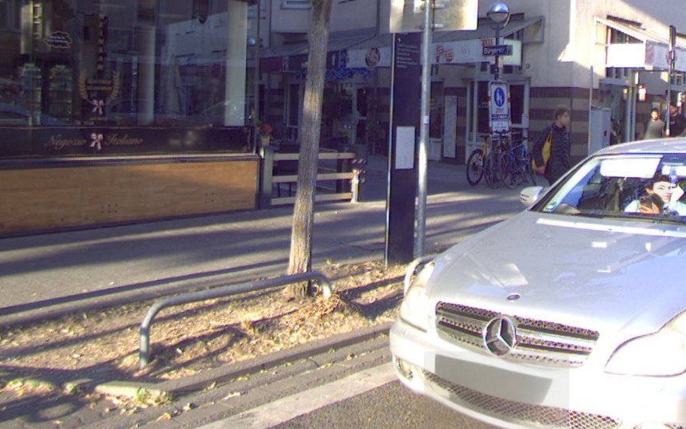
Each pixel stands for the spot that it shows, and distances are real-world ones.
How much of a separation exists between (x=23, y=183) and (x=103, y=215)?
3.26ft

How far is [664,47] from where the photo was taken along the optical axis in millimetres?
16946

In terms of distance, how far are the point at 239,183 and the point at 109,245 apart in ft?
8.60

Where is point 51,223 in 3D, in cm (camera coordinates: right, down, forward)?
(-314, 6, 870)

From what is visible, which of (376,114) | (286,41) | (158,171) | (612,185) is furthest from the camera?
(286,41)

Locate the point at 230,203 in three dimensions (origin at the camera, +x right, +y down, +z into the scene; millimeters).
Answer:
(-1470, -155, 10373)

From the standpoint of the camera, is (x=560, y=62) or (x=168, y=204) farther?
(x=560, y=62)

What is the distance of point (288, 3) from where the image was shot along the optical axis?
2804 cm

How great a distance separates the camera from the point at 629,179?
575 cm

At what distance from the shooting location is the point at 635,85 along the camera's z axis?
19570 millimetres

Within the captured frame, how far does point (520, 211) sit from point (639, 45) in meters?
14.2

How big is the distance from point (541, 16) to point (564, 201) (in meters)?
13.1

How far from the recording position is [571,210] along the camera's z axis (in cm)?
464

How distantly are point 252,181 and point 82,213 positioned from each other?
2.39 meters

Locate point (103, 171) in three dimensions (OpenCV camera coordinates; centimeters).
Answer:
(-271, -49, 907)

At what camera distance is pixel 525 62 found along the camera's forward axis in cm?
1804

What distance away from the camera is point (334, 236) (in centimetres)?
912

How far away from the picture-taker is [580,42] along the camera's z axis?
16788mm

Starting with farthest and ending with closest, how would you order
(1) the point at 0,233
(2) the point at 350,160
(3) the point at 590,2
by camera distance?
(3) the point at 590,2 → (2) the point at 350,160 → (1) the point at 0,233

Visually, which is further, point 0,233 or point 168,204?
point 168,204

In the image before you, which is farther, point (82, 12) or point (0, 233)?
point (82, 12)

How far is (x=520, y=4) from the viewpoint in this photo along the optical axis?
18057 mm

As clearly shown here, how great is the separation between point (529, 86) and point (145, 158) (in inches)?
453
